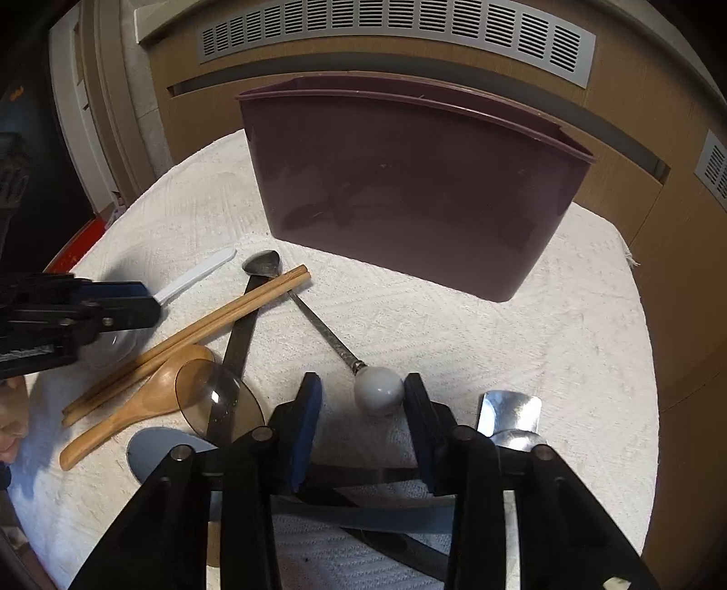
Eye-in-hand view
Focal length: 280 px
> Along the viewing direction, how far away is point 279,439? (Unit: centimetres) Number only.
7.8
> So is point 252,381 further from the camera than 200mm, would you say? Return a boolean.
false
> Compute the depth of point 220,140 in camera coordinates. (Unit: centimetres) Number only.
32.7
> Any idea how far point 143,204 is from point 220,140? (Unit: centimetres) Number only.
16.7
